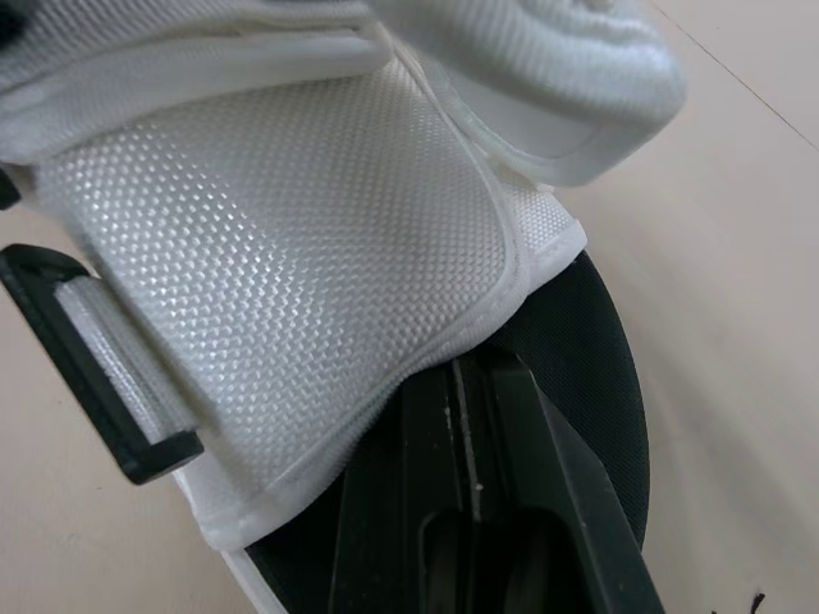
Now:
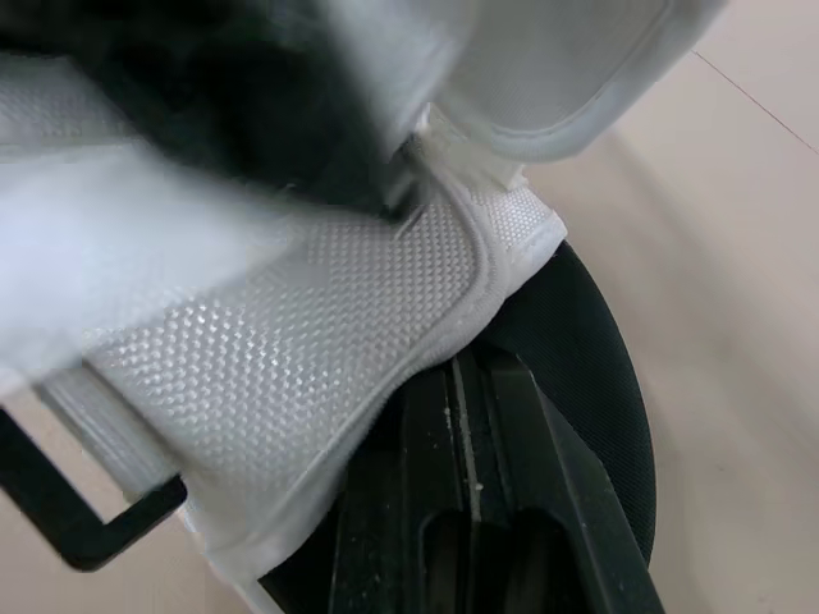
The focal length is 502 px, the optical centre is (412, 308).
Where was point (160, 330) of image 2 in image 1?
moved
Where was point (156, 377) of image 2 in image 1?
moved
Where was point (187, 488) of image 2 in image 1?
moved
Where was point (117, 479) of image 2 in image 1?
moved
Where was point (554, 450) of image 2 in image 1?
on the gripper
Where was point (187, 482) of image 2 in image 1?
moved
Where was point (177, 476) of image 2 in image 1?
moved
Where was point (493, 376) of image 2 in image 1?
on the gripper
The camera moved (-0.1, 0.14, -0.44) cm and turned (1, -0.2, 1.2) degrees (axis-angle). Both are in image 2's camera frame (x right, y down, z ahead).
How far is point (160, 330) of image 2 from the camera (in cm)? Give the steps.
In image 1: it moved, so can't triangulate
Depth ≈ 7.0 cm
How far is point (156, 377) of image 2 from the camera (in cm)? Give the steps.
In image 1: it moved, so can't triangulate
Depth ≈ 6.9 cm
